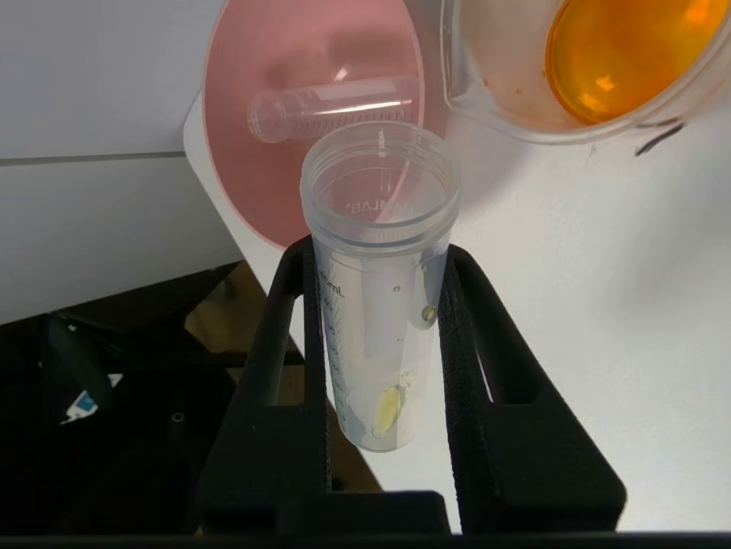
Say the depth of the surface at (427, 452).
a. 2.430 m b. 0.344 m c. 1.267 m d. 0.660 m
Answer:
b
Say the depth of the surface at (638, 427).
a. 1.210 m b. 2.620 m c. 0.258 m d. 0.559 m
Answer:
c
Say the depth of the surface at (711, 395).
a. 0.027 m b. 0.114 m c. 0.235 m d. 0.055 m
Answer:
c
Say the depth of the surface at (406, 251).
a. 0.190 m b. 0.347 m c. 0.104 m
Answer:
c
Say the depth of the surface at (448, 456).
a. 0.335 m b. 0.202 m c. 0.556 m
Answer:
a
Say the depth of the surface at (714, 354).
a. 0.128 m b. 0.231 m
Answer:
b
